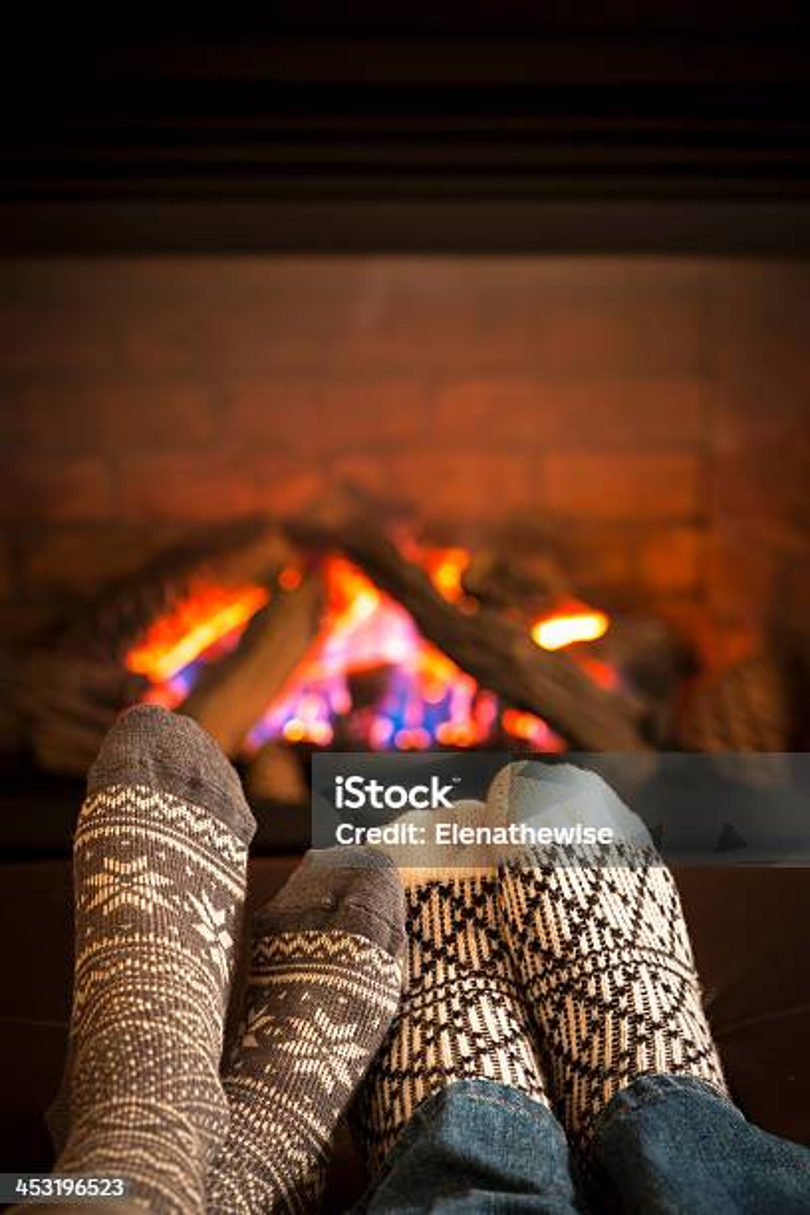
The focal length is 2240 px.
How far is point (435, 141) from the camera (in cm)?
211.3
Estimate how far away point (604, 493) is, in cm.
234.1
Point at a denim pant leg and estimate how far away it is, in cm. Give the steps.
Position in the image: (477, 1158)
Opposite edges: (384, 1168), (566, 1148)
Apparent size = √((566 − 384)² + (1168 − 1148)²) = 183 px
Physical size ≈ 11.2 cm
Depth = focal length × physical size ÷ apparent size = 2240 × 11.2 ÷ 183 = 137.1 cm
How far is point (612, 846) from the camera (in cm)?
175.6
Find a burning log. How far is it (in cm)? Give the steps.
Position in the image: (481, 638)
Opposite edges: (310, 515), (644, 749)
Apparent size = √((644 − 310)² + (749 − 515)²) = 408 px
Physical size ≈ 40.6 cm
Depth = focal length × physical size ÷ apparent size = 2240 × 40.6 ÷ 408 = 222.9 cm
